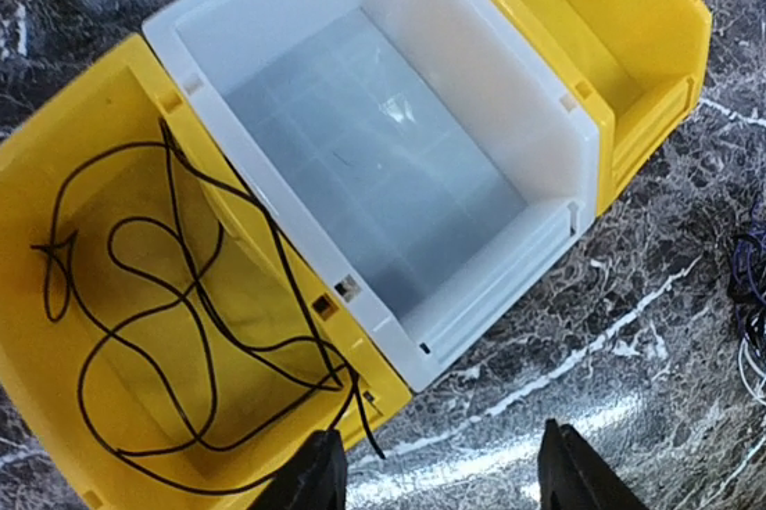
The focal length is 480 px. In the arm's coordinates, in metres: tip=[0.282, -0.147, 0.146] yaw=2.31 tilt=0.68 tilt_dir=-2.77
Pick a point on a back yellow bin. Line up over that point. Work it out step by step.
Back yellow bin: pixel (113, 107)
Spot straight below the gripper: (382, 386)
Offset right in the picture ≈ -0.110 m
Offset up in the picture ≈ 0.103 m
Picture right, in the arm's axes = (cos(yaw), sin(yaw)) = (cos(2.31), sin(2.31)) = (-0.674, 0.739)
Picture up, in the arm's axes = (-sin(yaw), cos(yaw)) = (-0.739, -0.674)
Move = offset right * picture right + offset up * picture up = -0.110 * (-0.674, 0.739) + 0.103 * (-0.739, -0.674) = (-0.002, -0.151) m
Target = tip + move = (0.282, -0.147) + (-0.002, -0.151) = (0.280, -0.298) m
Length of the move = sqrt((-0.002)^2 + (-0.151)^2) = 0.151 m
Already lined up (within 0.02 m)? 0.151 >= 0.02, so no
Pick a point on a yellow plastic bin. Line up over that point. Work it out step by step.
Yellow plastic bin: pixel (612, 17)
Spot straight below the gripper: (382, 386)
Offset right in the picture ≈ 0.145 m
Offset up in the picture ≈ 0.198 m
Picture right, in the arm's axes = (cos(yaw), sin(yaw)) = (cos(2.31), sin(2.31)) = (-0.674, 0.739)
Picture up, in the arm's axes = (-sin(yaw), cos(yaw)) = (-0.739, -0.674)
Move = offset right * picture right + offset up * picture up = 0.145 * (-0.674, 0.739) + 0.198 * (-0.739, -0.674) = (-0.244, -0.026) m
Target = tip + move = (0.282, -0.147) + (-0.244, -0.026) = (0.038, -0.173) m
Length of the move = sqrt((-0.244)^2 + (-0.026)^2) = 0.245 m
Already lined up (within 0.02 m)? 0.245 >= 0.02, so no
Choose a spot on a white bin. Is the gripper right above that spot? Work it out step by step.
White bin: pixel (418, 151)
Spot straight below the gripper: (382, 386)
Offset right in the picture ≈ 0.028 m
Offset up in the picture ≈ 0.107 m
Picture right, in the arm's axes = (cos(yaw), sin(yaw)) = (cos(2.31), sin(2.31)) = (-0.674, 0.739)
Picture up, in the arm's axes = (-sin(yaw), cos(yaw)) = (-0.739, -0.674)
Move = offset right * picture right + offset up * picture up = 0.028 * (-0.674, 0.739) + 0.107 * (-0.739, -0.674) = (-0.098, -0.051) m
Target = tip + move = (0.282, -0.147) + (-0.098, -0.051) = (0.184, -0.198) m
Length of the move = sqrt((-0.098)^2 + (-0.051)^2) = 0.110 m
Lined up (within 0.02 m)? 0.110 >= 0.02, so no
